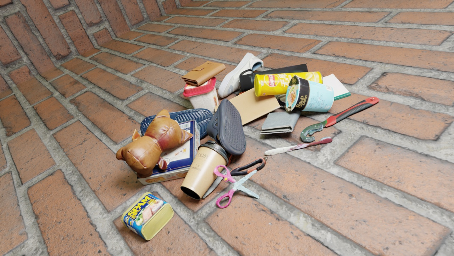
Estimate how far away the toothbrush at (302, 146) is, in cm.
89.8
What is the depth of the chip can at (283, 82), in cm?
106.2
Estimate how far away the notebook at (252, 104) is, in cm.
110.1
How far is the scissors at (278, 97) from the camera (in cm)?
114.2
